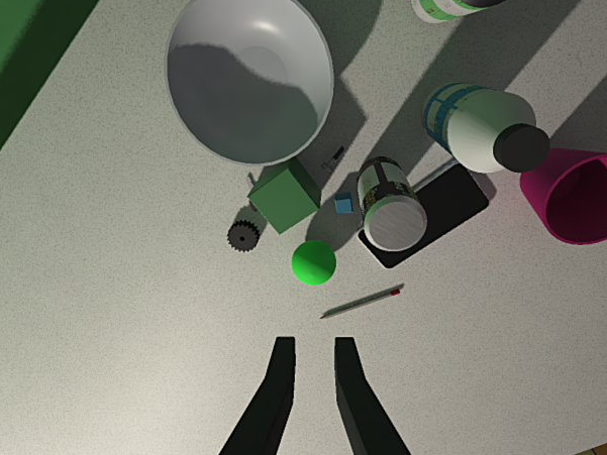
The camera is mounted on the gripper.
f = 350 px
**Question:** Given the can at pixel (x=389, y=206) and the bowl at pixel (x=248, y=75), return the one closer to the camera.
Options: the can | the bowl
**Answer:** the can

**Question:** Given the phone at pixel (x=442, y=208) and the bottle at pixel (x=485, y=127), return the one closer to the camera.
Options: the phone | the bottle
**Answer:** the bottle

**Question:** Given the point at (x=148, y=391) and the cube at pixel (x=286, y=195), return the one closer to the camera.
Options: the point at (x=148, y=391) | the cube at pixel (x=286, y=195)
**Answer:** the cube at pixel (x=286, y=195)

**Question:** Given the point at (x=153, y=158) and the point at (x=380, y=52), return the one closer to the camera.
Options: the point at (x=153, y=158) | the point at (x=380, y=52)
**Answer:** the point at (x=380, y=52)

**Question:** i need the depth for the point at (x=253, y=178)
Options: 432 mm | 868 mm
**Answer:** 432 mm

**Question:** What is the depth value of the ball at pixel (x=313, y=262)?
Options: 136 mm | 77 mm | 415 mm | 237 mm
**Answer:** 415 mm

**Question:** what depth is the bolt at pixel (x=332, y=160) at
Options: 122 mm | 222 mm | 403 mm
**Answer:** 403 mm

